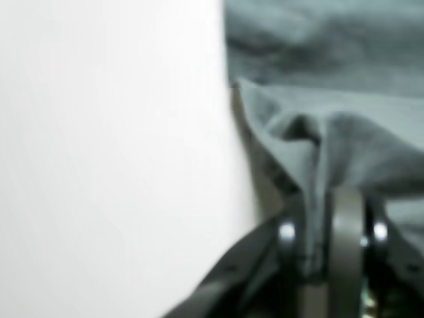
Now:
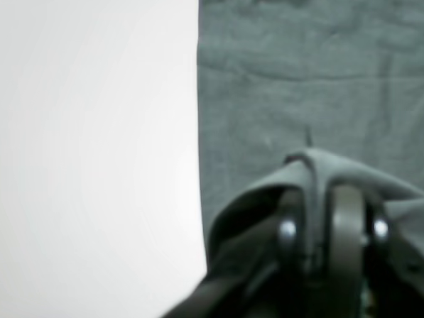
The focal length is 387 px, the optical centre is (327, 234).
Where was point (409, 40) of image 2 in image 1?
out of view
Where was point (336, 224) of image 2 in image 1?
moved
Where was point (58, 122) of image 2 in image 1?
out of view
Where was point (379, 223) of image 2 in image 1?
on the gripper
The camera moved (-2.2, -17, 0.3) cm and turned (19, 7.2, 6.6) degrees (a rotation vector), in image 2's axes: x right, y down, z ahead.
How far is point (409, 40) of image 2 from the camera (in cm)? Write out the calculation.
Match in image 1: out of view, so can't triangulate
Estimated depth ≈ 27.1 cm
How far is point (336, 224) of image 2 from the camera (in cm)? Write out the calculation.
Match in image 1: it moved, so can't triangulate
Estimated depth ≈ 9.8 cm
